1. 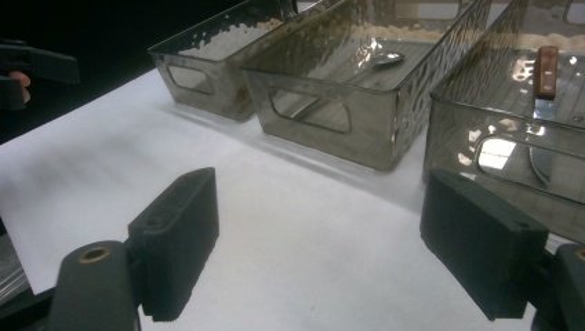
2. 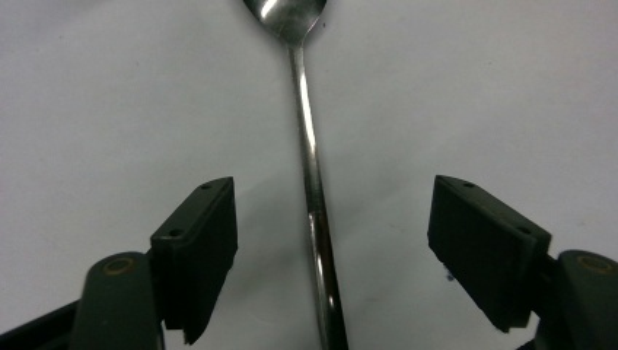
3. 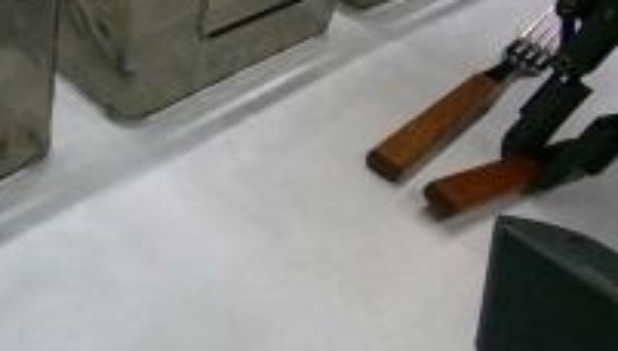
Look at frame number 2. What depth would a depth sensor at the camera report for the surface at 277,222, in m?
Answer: ~0.130m
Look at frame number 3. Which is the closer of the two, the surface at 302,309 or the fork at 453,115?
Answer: The surface at 302,309
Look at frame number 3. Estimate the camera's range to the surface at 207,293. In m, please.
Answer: ~0.219m
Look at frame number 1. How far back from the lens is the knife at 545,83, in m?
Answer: ~0.268m
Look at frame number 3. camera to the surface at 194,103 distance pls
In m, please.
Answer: ~0.293m
